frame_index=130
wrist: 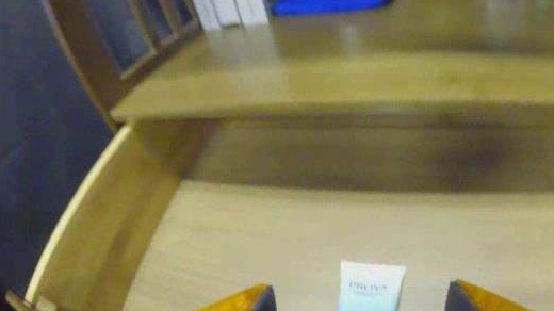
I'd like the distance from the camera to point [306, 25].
34 centimeters
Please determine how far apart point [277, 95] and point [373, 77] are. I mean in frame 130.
7 centimeters
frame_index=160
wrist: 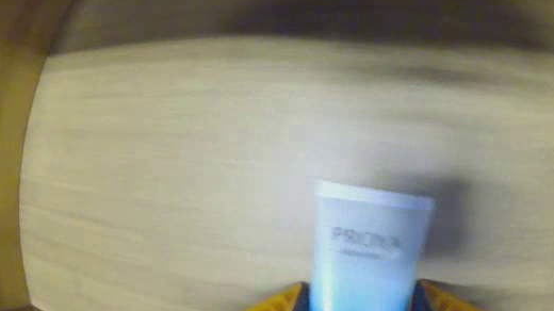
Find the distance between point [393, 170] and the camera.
14 centimeters
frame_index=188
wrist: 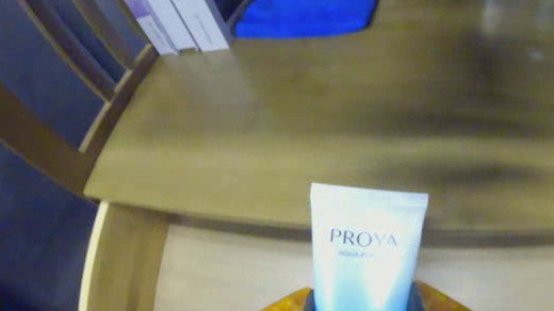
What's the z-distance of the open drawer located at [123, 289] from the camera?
29 centimeters
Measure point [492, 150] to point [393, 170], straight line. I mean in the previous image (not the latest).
5 centimeters
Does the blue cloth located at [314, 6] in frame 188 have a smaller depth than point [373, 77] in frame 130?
no
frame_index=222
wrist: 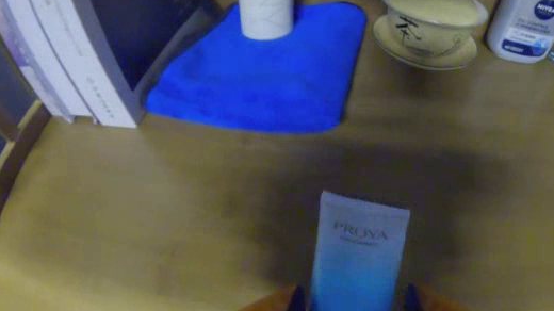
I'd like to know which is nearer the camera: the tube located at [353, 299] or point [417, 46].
the tube located at [353, 299]
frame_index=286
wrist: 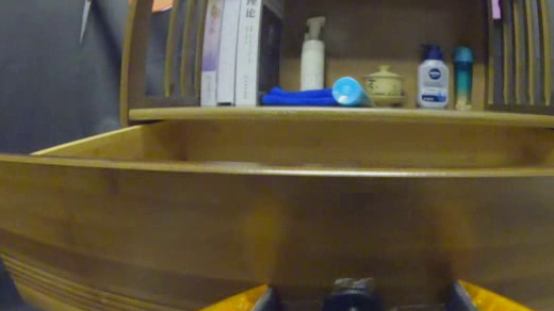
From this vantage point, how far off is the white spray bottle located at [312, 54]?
61 centimeters
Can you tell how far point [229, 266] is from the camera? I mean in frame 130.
28 centimeters
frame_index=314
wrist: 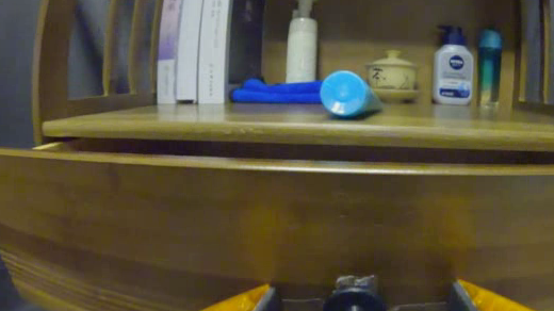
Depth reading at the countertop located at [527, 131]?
17 centimeters
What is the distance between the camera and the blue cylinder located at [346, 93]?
21 centimeters
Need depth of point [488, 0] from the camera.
42 centimeters
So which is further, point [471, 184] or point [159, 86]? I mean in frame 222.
point [159, 86]
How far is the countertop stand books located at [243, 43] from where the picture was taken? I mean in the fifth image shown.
52 centimeters
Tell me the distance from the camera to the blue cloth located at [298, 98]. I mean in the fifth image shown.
53 centimeters
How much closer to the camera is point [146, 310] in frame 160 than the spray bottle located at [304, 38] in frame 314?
32 centimeters
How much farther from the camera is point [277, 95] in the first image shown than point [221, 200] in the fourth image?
5 centimeters
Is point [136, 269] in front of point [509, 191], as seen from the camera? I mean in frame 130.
no
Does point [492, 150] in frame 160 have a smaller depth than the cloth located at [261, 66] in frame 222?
yes
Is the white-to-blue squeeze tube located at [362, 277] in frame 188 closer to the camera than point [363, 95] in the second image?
yes
